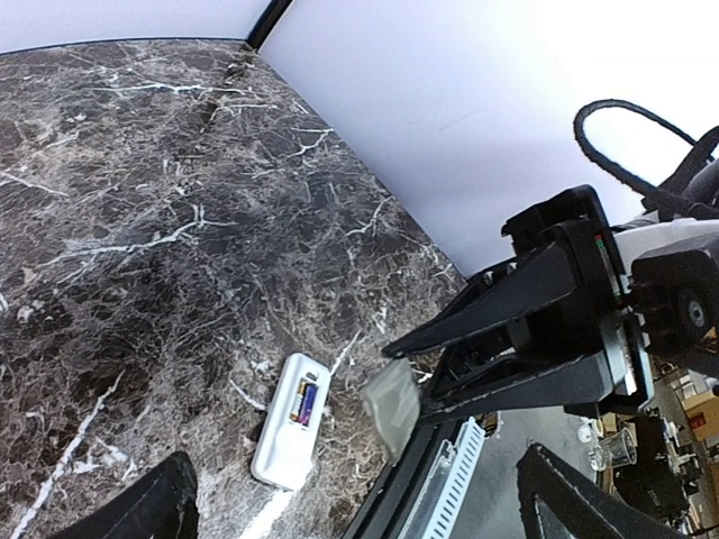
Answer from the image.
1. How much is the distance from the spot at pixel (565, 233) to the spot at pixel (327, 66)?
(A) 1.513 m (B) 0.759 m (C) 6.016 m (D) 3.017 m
B
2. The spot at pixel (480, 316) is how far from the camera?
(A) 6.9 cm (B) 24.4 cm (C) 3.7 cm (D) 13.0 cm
D
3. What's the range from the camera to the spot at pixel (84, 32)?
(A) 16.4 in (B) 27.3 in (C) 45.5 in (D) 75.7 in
A
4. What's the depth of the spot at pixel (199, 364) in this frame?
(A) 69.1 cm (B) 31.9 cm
B
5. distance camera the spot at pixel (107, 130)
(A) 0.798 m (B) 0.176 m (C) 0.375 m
C
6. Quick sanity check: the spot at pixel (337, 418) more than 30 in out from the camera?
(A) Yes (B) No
B
